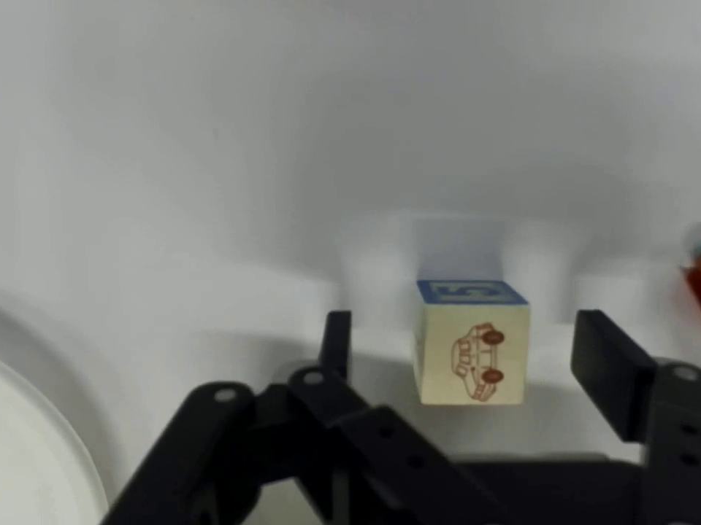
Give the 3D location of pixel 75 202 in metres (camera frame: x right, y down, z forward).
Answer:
(-0.084, -0.018, 0.167)

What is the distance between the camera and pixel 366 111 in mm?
159

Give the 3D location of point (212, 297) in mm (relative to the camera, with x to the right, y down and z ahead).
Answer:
(-44, 11, 173)

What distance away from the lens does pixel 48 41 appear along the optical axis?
15.7 cm

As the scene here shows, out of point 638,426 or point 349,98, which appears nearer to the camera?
point 638,426

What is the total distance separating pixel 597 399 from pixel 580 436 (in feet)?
0.143

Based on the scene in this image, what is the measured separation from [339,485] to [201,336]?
9.1 cm

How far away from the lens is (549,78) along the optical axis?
0.155 m

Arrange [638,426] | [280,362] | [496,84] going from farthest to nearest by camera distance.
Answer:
[280,362] > [496,84] > [638,426]

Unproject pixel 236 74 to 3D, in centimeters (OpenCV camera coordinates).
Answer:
(-3.3, -5.5, 15.8)

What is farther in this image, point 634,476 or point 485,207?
point 485,207

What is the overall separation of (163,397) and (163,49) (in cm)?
11.0

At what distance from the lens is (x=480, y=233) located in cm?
16.6

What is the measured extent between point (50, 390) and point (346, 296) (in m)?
0.102

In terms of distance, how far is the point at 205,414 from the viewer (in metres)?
0.108

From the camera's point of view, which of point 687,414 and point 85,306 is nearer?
point 687,414

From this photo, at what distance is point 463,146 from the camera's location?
6.32 inches

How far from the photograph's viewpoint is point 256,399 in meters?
0.121

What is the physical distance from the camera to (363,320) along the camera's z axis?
0.570ft

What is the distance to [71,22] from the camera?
0.156 m

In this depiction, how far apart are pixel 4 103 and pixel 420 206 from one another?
0.416ft

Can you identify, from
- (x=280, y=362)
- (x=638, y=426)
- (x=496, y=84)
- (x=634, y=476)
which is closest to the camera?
(x=634, y=476)

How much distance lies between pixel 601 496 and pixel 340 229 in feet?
0.343
